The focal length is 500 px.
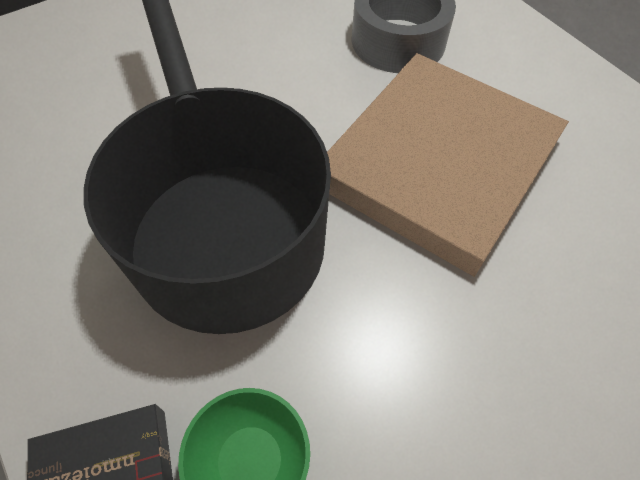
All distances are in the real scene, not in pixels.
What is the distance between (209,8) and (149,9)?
19.4 centimetres

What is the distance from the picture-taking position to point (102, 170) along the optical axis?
36.7 cm

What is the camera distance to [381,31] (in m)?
0.507

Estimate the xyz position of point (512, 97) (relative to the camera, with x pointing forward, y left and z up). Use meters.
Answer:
(0.486, -0.185, 0.137)

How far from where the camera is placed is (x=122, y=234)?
40.2 cm

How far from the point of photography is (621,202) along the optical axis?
0.458 metres

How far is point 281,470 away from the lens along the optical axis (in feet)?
1.105

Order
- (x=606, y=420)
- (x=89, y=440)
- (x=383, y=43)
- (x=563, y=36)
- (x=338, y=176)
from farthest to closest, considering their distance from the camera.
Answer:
(x=563, y=36) → (x=383, y=43) → (x=338, y=176) → (x=606, y=420) → (x=89, y=440)

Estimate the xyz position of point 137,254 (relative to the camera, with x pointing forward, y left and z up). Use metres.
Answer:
(0.422, 0.152, -0.012)

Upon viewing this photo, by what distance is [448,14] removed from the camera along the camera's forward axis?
519 mm

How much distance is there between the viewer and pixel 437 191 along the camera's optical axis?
428 millimetres

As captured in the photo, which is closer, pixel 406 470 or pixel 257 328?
pixel 406 470

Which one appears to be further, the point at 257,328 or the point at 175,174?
the point at 175,174

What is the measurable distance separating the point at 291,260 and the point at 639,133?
395 mm

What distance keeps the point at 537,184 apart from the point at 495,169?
5.7 centimetres

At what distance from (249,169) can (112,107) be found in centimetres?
16.7

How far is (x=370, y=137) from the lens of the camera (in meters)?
0.458
